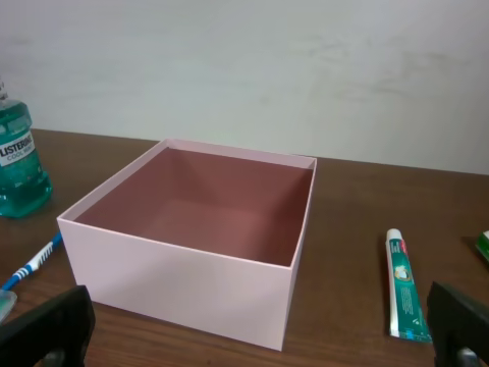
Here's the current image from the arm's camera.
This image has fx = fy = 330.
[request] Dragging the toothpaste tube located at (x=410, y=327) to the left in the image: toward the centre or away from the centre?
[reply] toward the centre
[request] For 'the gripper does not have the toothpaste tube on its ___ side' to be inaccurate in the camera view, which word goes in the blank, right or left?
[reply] right
